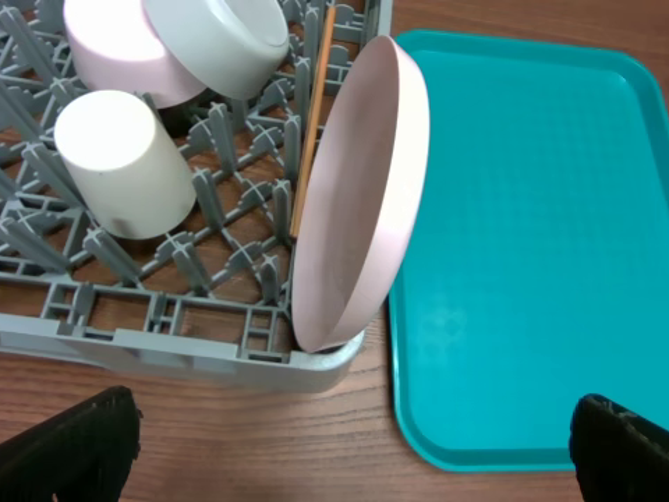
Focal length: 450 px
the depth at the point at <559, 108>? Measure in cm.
46.0
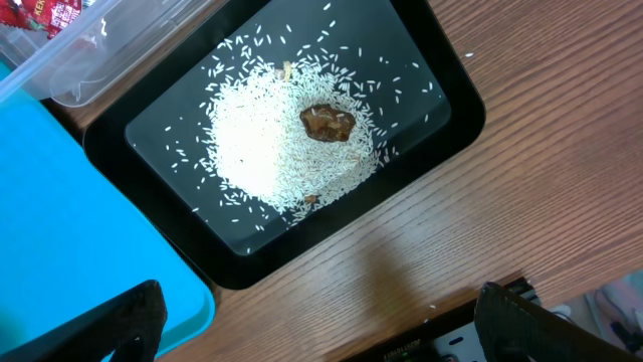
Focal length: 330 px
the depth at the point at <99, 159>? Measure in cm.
26.1
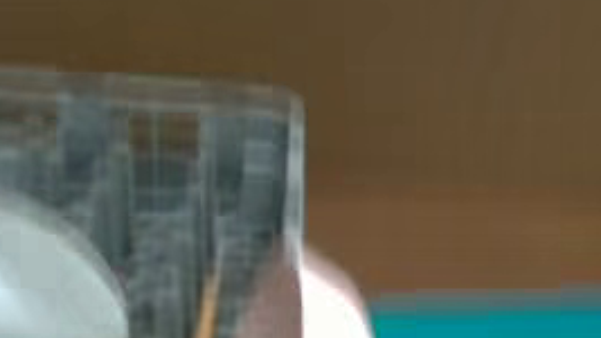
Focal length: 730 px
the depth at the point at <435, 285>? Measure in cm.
52.4
